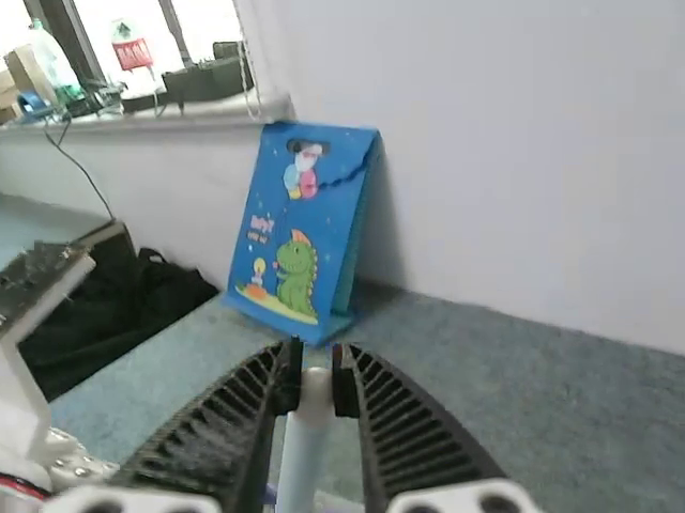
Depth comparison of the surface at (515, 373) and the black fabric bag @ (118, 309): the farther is the black fabric bag @ (118, 309).
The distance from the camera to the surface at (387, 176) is 0.56 m.
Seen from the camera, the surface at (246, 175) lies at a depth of 0.74 m.
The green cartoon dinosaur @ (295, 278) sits 0.58 m from the camera.
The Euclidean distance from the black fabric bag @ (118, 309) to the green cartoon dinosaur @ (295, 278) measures 0.52 m.
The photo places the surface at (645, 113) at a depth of 0.37 m.
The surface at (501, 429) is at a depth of 0.41 m.
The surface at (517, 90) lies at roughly 0.42 m from the camera.
